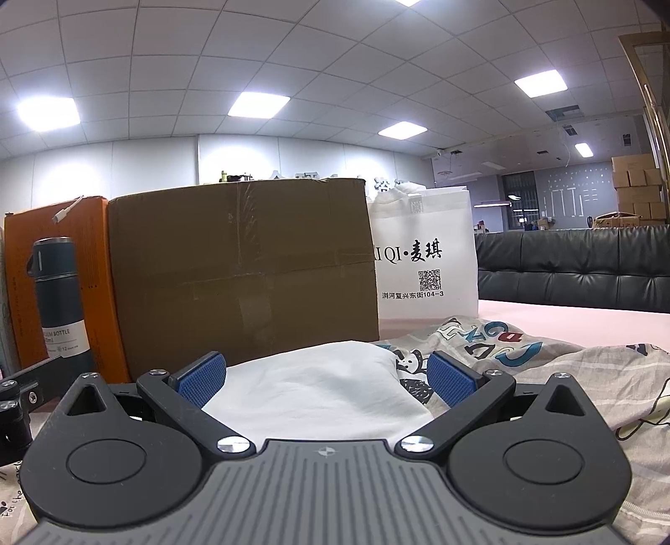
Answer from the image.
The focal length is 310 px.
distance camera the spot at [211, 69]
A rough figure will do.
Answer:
Approx. 2.24 m
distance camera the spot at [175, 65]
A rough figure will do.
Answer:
Approx. 2.01 m
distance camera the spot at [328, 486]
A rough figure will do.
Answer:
Approx. 0.05 m
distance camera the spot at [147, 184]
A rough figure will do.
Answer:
Approx. 3.35 m
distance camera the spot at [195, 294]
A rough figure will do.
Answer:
Approx. 0.42 m
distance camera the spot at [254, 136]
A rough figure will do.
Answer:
Approx. 4.07 m
